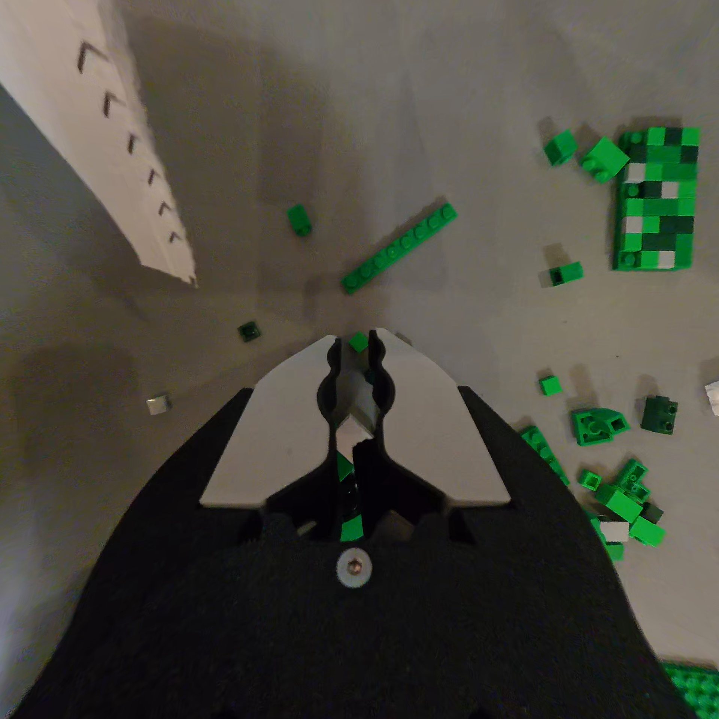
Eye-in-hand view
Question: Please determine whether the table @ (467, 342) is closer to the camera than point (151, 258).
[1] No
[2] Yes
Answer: 1

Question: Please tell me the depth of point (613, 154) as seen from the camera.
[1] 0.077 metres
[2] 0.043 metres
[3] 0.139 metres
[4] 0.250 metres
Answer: 3

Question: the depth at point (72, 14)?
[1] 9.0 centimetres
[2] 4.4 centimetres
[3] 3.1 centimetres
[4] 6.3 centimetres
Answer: 2

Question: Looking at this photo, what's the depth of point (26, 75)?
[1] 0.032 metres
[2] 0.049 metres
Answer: 2

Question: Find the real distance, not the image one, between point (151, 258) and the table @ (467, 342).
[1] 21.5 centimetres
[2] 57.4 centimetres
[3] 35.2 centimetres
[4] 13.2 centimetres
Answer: 4

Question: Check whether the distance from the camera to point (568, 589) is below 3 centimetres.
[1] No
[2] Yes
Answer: 1

